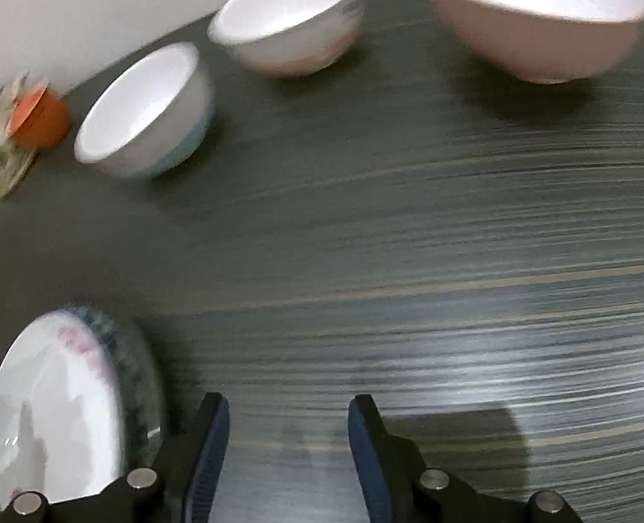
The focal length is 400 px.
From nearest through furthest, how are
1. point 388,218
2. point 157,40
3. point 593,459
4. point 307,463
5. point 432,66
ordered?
point 593,459 < point 307,463 < point 388,218 < point 432,66 < point 157,40

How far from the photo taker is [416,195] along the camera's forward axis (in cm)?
21.9

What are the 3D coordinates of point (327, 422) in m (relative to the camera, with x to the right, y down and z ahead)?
(0.004, 0.078, 0.182)

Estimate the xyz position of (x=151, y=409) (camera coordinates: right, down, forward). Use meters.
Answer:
(-0.093, 0.080, 0.193)

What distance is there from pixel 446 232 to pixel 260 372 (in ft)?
0.41

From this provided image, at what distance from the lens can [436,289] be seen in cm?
19.3

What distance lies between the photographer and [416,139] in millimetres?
234

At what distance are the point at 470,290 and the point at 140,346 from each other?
187mm

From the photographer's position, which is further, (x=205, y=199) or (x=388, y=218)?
(x=205, y=199)

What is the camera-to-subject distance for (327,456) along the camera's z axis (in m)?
0.17

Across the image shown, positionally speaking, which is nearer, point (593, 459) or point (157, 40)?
point (593, 459)

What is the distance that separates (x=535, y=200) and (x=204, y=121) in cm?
22.5

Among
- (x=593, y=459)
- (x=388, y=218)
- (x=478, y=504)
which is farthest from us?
(x=388, y=218)

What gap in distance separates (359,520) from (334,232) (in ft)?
0.50

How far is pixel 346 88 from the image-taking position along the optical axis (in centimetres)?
27.4

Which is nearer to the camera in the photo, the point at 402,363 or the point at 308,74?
the point at 402,363

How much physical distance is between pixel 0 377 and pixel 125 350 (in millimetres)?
141

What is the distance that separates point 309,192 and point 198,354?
0.12 metres

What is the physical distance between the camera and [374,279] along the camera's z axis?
0.21 meters

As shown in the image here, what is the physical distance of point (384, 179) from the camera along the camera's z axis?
23.0 cm

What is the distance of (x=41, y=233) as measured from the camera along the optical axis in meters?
0.35

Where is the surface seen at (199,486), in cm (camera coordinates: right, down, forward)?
(-2.6, 4.9, 7.4)

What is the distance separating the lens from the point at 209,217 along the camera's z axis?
0.871ft
